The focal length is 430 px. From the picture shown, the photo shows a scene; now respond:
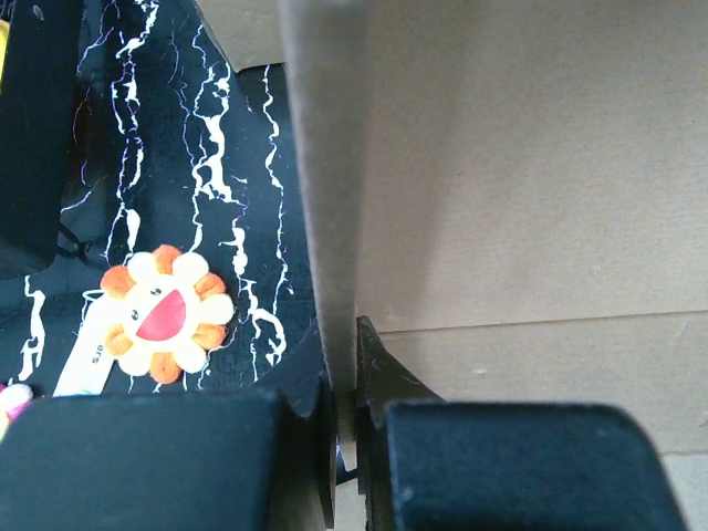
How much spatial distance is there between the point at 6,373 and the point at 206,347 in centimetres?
12.5

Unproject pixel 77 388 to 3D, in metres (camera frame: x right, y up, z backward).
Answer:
(-0.154, -0.066, -0.236)

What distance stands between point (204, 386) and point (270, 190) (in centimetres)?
11.6

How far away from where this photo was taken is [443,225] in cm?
16.7

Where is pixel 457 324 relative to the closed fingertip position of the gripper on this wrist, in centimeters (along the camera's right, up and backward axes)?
(4.9, -0.6, -5.1)

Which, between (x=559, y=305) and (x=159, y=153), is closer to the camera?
(x=559, y=305)

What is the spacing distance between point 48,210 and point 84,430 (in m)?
0.26

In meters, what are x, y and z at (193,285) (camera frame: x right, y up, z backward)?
(-0.086, -0.009, -0.227)

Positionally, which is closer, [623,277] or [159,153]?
[623,277]

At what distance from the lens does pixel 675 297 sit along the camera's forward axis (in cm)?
18.7

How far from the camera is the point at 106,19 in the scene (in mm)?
311

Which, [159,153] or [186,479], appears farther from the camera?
[159,153]

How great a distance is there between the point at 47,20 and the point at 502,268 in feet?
0.99

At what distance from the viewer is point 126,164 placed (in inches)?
10.78

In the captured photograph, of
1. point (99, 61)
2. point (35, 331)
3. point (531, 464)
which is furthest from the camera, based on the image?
point (99, 61)

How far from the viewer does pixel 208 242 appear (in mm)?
251

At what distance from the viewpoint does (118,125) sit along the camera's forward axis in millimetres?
283

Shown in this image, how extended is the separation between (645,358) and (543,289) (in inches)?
2.43

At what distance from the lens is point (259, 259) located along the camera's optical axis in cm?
24.4

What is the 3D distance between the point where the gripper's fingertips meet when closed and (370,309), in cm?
4.6

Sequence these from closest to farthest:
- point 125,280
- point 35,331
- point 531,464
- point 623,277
point 531,464
point 623,277
point 125,280
point 35,331

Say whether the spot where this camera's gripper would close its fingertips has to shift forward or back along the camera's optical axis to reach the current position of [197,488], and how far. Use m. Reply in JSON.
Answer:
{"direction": "back", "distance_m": 0.112}

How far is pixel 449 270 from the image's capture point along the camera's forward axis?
0.592ft

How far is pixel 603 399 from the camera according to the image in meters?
0.19

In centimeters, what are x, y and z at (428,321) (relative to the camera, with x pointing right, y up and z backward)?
(3.4, -2.4, -20.0)

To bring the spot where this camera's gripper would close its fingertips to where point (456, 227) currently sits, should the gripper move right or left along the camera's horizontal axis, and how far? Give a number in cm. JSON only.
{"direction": "right", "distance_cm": 4.1}

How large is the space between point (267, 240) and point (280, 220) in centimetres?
1.4
